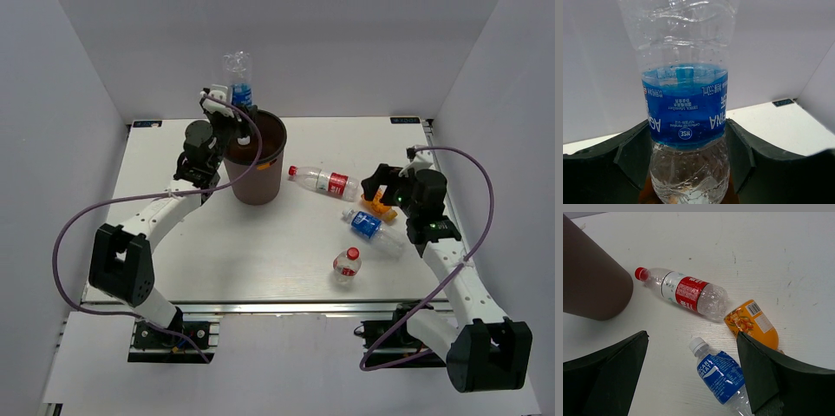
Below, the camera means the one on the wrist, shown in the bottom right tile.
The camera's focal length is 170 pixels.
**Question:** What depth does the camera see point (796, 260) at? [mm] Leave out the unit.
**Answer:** 337

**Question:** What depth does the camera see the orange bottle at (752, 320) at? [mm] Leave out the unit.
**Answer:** 254

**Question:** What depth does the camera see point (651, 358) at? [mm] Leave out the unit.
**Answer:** 362

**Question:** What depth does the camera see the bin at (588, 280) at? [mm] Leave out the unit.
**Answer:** 315

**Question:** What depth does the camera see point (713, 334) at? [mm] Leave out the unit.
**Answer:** 339

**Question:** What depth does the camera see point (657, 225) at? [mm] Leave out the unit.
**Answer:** 486

